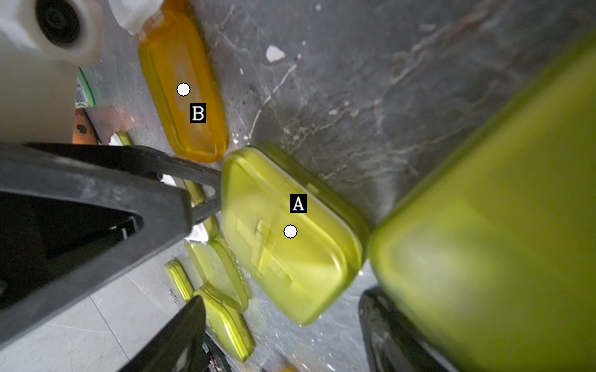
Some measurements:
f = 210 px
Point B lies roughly 0.131 meters from the fingertips.
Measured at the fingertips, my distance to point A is 0.036 meters.
